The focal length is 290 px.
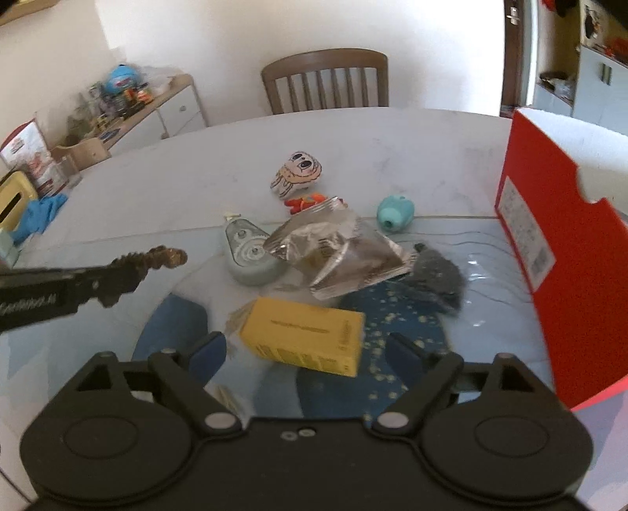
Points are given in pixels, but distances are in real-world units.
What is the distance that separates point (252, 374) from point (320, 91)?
1.051 m

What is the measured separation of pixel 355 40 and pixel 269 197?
924 millimetres

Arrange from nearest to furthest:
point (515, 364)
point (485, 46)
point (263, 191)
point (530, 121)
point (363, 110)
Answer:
point (515, 364) → point (530, 121) → point (263, 191) → point (363, 110) → point (485, 46)

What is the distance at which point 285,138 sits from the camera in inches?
15.83

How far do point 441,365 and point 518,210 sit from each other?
7.45 inches

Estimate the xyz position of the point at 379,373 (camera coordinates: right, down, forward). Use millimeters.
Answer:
(44, 65, 170)

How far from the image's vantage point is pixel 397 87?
93.5cm

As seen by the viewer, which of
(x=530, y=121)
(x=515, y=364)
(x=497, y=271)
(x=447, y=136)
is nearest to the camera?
(x=515, y=364)

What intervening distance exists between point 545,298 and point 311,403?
17.8 centimetres

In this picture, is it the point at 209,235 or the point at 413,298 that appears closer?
the point at 413,298

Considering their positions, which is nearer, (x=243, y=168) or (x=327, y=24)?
(x=243, y=168)

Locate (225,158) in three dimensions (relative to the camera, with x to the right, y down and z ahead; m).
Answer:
(-0.121, -0.161, 0.395)

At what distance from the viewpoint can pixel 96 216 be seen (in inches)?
15.08

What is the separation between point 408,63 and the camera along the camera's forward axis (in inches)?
33.48

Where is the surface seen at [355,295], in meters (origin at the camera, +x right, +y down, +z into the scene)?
(0.034, 0.019, 0.211)

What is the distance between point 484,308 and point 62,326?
41.4 centimetres

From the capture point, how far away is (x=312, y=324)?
165 millimetres

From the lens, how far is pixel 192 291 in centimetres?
24.0

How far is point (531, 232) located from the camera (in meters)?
0.175

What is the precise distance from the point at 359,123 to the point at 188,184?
0.266 m

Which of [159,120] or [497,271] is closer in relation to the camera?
[497,271]

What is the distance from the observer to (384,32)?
2.514ft

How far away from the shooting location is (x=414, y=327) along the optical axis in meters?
0.185
